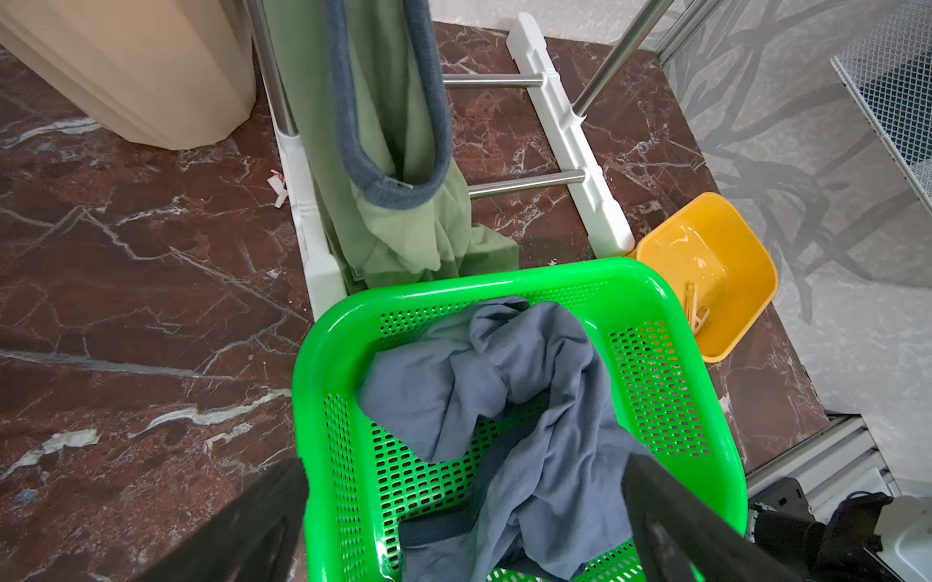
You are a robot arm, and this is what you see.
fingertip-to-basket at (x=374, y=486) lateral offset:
Left: 8.1 cm
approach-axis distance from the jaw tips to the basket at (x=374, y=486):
12.6 cm
